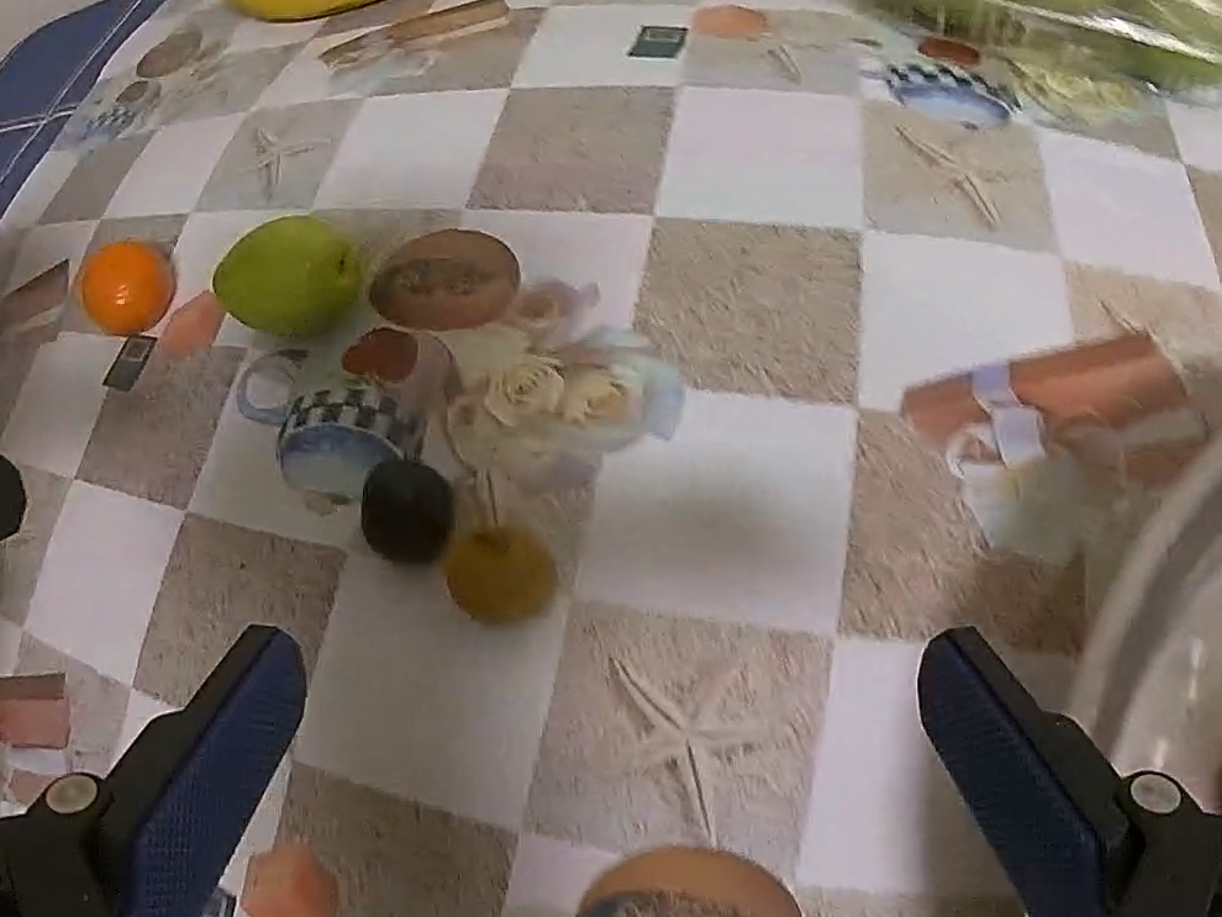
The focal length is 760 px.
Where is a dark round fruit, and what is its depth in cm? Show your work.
Position in the image: (409, 510)
Edges: (404, 564), (412, 459)
Span in pixels = √((412 − 404)² + (564 − 459)²) = 105 px
Actual span ≈ 2.8 cm
Depth = focal length × actual span / span in pixels = 760 × 2.8 / 105 = 20.3 cm
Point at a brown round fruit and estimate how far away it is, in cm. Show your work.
Position in the image: (499, 574)
Edges: (443, 574), (558, 574)
Span in pixels = 558 − 443 = 115 px
Actual span ≈ 2.8 cm
Depth = focal length × actual span / span in pixels = 760 × 2.8 / 115 = 18.5 cm
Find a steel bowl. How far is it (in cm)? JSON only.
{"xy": [1217, 510], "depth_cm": 14.5}
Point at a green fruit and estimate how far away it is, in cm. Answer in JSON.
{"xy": [285, 272], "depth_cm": 22.0}
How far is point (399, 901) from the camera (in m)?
0.160
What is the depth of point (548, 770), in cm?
17.2
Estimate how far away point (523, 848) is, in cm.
16.4
